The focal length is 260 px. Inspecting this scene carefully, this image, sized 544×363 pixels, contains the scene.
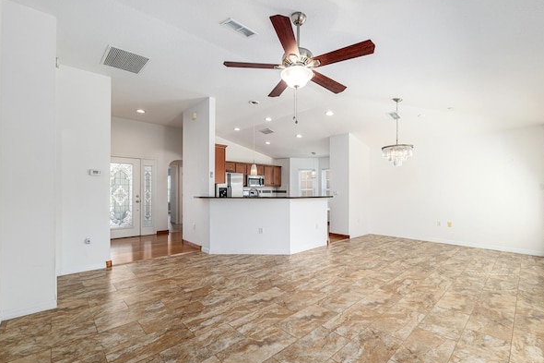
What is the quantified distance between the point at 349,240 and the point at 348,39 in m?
4.79

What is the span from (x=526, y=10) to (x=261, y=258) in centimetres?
439

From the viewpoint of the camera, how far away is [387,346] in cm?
204

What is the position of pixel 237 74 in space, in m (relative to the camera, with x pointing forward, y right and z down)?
(4.03, -0.52, -1.62)

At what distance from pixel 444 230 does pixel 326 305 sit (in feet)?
15.9

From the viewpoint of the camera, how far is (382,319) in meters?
2.49

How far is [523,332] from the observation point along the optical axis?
227cm

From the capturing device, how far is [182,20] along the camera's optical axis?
2790mm

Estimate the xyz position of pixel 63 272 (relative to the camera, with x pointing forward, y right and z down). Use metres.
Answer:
(3.71, -2.92, 1.27)

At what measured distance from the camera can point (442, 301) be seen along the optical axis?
289 cm

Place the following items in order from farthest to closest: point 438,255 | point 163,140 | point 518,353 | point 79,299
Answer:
point 163,140, point 438,255, point 79,299, point 518,353

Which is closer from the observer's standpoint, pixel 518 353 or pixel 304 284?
pixel 518 353

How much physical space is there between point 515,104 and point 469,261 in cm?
270

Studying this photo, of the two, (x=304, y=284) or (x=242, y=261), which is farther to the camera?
(x=242, y=261)

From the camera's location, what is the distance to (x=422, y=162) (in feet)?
21.3

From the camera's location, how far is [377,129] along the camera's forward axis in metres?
6.26

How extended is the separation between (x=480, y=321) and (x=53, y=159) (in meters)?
4.57

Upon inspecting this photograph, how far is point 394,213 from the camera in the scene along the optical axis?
22.9ft

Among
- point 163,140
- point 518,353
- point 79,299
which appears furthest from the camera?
point 163,140

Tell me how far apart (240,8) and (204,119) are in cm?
292

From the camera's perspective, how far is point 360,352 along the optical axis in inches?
77.5

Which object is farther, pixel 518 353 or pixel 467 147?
pixel 467 147

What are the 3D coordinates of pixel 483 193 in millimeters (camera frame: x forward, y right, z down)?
(5623, 4618, 266)
